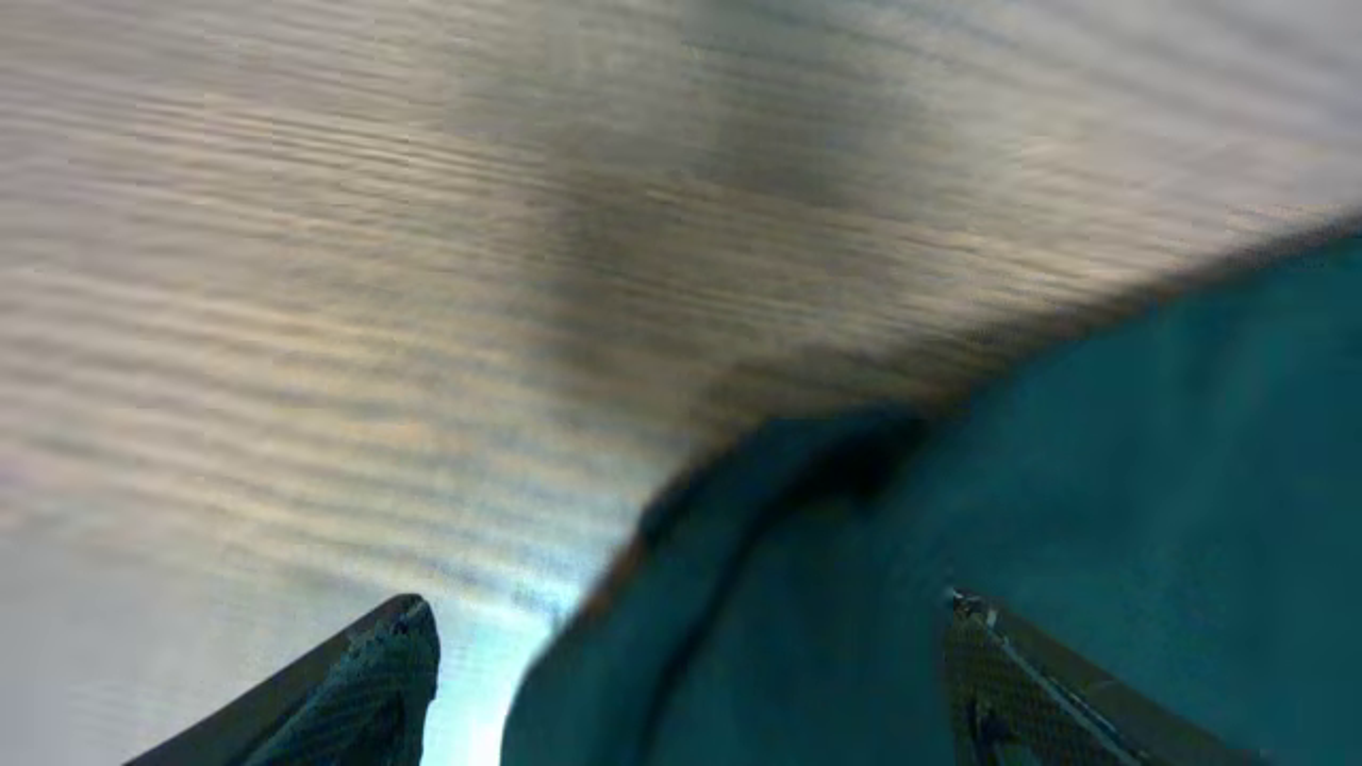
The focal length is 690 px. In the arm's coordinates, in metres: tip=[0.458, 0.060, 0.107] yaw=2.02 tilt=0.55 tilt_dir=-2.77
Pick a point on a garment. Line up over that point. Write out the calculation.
Garment: pixel (1133, 492)
Going straight down, the gripper lands at: (665, 532)
Error right in the picture ≈ 0.144 m
Error up in the picture ≈ 0.011 m
Picture right, in the arm's axes = (cos(yaw), sin(yaw)) = (cos(2.02), sin(2.02)) = (-0.434, 0.901)
Picture up, in the arm's axes = (-sin(yaw), cos(yaw)) = (-0.901, -0.434)
Move = error right × picture right + error up × picture up = 0.144 × (-0.434, 0.901) + 0.011 × (-0.901, -0.434) = (-0.072, 0.125) m
New position = tip + move = (0.458, 0.060) + (-0.072, 0.125) = (0.386, 0.185) m
Length of the move = √((-0.072)² + 0.125²) = 0.144 m
Lined up before the move (within 0.02 m)? 0.144 ≥ 0.02, so no
